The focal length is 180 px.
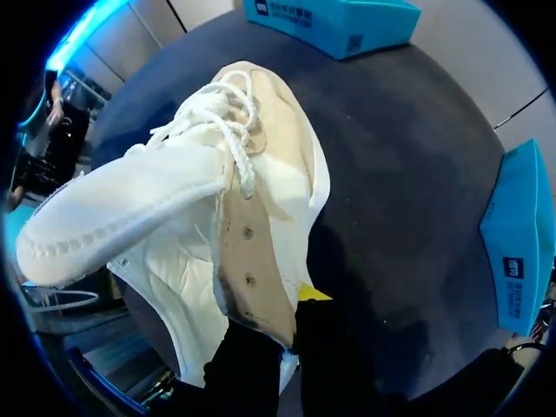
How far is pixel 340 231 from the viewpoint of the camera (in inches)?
8.70

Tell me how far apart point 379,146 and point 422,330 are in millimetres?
301

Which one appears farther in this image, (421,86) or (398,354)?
(421,86)

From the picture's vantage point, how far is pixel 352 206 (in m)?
0.223

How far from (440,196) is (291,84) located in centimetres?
30.2

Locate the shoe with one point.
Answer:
(216, 200)

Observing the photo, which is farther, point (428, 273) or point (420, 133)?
point (420, 133)

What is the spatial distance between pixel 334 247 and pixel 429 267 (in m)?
0.157

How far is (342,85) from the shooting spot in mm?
245

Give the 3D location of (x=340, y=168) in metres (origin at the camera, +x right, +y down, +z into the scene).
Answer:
(0.065, -0.059, 0.229)

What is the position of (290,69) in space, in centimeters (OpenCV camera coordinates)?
(0.1, -26.3, 25.6)

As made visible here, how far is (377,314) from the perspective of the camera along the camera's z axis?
0.204 m

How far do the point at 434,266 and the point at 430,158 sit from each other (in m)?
0.169

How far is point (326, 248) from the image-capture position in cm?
22.0

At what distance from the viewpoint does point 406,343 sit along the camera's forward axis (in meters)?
0.191

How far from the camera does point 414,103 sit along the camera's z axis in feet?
0.763

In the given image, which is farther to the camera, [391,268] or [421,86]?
[421,86]

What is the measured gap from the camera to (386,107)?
0.771 ft
